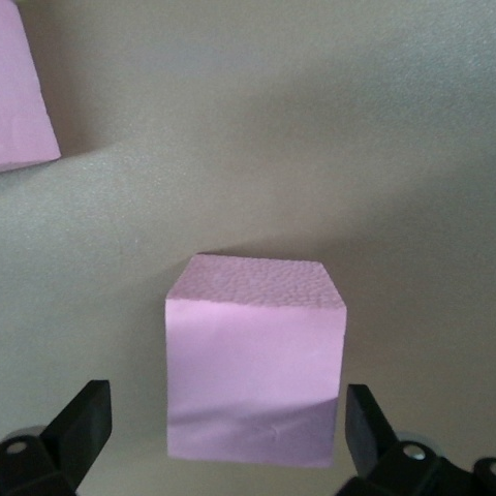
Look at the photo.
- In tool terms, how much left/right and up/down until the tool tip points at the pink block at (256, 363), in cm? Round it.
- 1 centimetre right, 3 centimetres up
